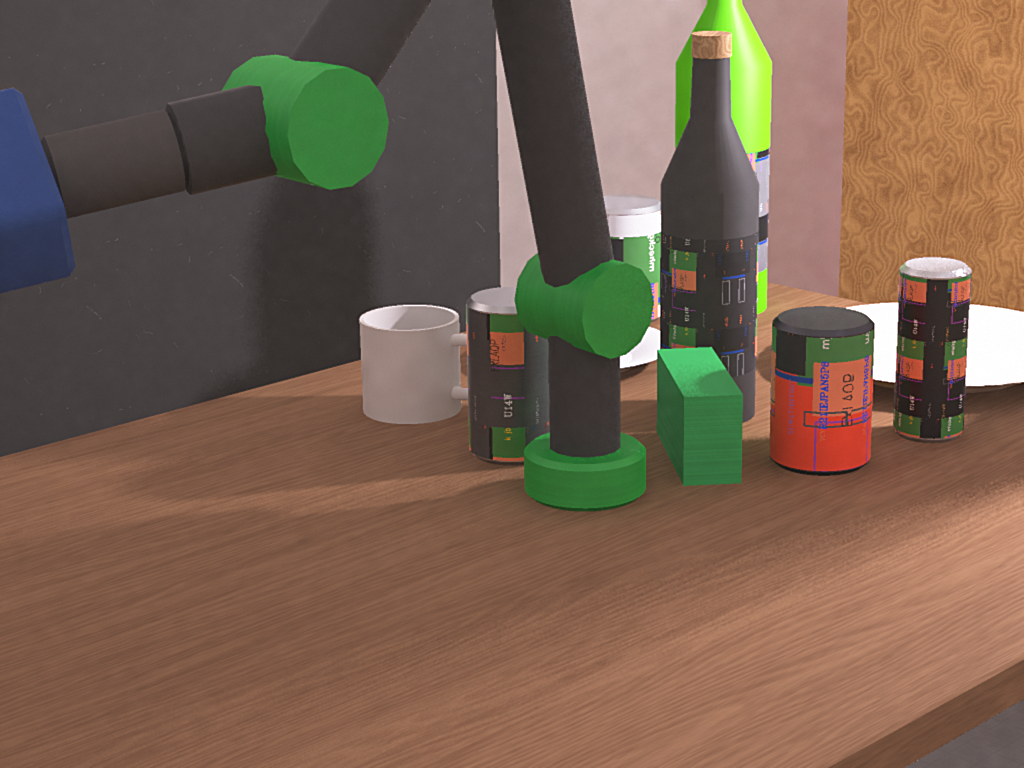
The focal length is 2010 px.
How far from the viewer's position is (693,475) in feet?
4.742

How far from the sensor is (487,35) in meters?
2.222

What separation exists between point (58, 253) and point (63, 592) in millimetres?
314

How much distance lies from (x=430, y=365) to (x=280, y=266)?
0.542 metres

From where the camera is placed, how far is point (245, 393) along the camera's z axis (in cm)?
168.0

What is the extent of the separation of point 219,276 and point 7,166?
0.994 meters

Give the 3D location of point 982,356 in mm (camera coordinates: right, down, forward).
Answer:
(405, -24, 1733)

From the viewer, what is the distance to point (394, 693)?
113.1cm

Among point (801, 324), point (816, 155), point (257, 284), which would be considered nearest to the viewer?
point (801, 324)

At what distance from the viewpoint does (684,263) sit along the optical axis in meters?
1.542

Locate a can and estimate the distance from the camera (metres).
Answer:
(504, 379), 1.472 metres

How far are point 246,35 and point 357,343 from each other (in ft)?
1.201

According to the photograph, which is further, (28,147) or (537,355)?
(537,355)

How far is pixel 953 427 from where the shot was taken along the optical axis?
1.524 meters

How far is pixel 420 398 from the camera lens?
5.212ft

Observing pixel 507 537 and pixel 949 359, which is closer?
pixel 507 537

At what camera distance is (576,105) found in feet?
4.332

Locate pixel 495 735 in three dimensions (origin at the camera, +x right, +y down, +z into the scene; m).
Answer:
(-0.009, 0.189, 1.080)
